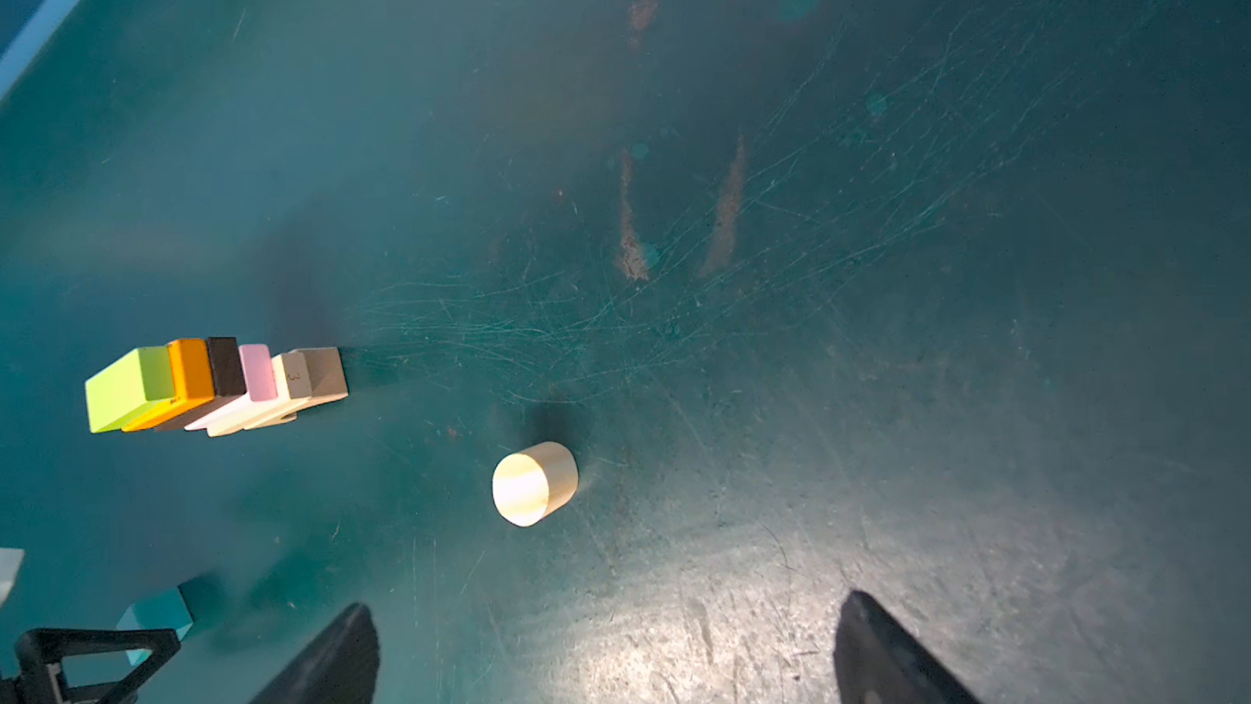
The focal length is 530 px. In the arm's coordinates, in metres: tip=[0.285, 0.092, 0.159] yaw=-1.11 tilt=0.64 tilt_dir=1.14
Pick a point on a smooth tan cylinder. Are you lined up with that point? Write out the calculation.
Smooth tan cylinder: pixel (532, 477)
Going straight down, the gripper lands at: (732, 455)
Offset right in the image ≈ -0.082 m
Offset up in the image ≈ -0.011 m
Image right, in the arm's axes = (cos(yaw), sin(yaw)) = (cos(-1.11), sin(-1.11)) = (0.445, -0.896)
Image up, in the arm's axes = (-sin(yaw), cos(yaw)) = (0.896, 0.445)
Move = offset right * image right + offset up * image up = -0.082 * (0.445, -0.896) + (-0.011) * (0.896, 0.445) = (-0.046, 0.069) m
Target = tip + move = (0.285, 0.092) + (-0.046, 0.069) = (0.239, 0.161) m
Length of the move = sqrt((-0.046)^2 + 0.069^2) = 0.083 m
Lined up (within 0.02 m)? 0.083 >= 0.02, so no
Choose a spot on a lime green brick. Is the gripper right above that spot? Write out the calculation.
Lime green brick: pixel (129, 386)
Going straight down, the gripper lands at: (732, 455)
Offset right in the image ≈ -0.254 m
Offset up in the image ≈ 0.027 m
Image right, in the arm's axes = (cos(yaw), sin(yaw)) = (cos(-1.11), sin(-1.11)) = (0.445, -0.896)
Image up, in the arm's axes = (-sin(yaw), cos(yaw)) = (0.896, 0.445)
Move = offset right * image right + offset up * image up = -0.254 * (0.445, -0.896) + 0.027 * (0.896, 0.445) = (-0.089, 0.240) m
Target = tip + move = (0.285, 0.092) + (-0.089, 0.240) = (0.196, 0.332) m
Length of the move = sqrt((-0.089)^2 + 0.240^2) = 0.256 m
Lined up (within 0.02 m)? 0.256 >= 0.02, so no
